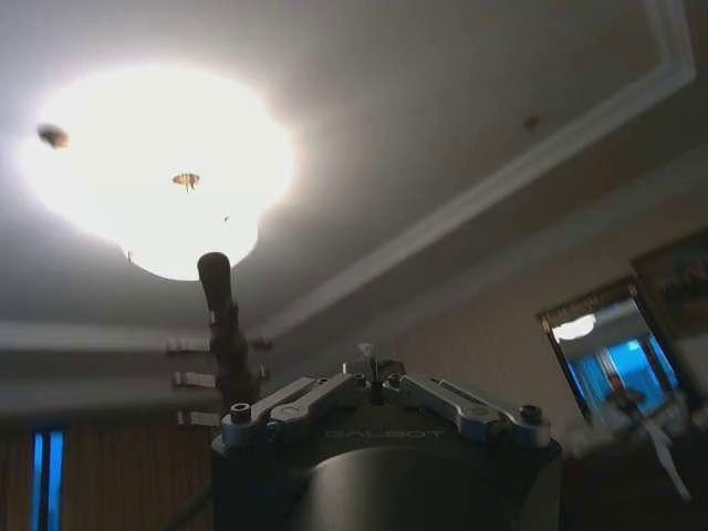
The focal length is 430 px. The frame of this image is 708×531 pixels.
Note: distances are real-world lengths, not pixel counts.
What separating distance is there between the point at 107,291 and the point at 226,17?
6.864ft

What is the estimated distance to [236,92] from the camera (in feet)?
5.654

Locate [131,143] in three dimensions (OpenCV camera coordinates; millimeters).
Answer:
(-915, -527, 1805)

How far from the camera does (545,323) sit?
3.429 m

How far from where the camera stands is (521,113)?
2311mm

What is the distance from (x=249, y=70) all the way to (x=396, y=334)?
3255 millimetres

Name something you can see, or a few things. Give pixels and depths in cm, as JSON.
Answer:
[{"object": "glowing round ceiling light", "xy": [154, 173], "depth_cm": 199.1}]

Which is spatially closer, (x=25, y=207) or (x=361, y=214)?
(x=25, y=207)

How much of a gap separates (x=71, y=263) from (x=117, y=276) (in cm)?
28.9

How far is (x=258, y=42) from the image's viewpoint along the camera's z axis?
1.558m

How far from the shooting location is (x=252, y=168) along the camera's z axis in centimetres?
215.0

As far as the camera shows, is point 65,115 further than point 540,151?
No

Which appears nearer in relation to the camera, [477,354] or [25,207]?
[25,207]

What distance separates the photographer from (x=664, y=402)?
8.467 ft

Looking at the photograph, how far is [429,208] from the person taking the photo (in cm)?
296.7

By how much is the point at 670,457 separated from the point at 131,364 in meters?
3.977

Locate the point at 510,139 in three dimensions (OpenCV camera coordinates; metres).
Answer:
(0.937, -0.747, 2.501)

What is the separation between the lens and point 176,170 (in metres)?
2.022
